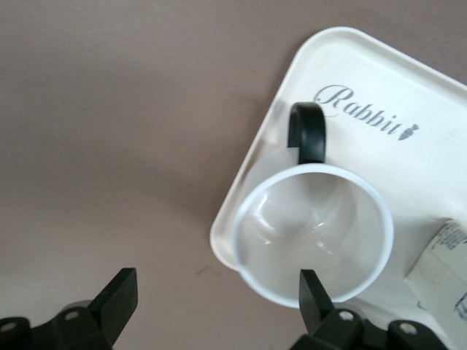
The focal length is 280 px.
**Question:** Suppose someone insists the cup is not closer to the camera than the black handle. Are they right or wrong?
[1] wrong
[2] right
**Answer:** 2

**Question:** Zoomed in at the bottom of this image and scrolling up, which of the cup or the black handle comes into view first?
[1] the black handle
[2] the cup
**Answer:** 2

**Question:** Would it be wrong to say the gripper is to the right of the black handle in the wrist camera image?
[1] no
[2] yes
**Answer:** 2

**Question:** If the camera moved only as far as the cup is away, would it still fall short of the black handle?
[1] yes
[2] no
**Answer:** 2

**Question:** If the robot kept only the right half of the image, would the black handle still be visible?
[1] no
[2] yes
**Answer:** 2

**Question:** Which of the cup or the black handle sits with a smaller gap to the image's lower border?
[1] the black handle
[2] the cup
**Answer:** 2

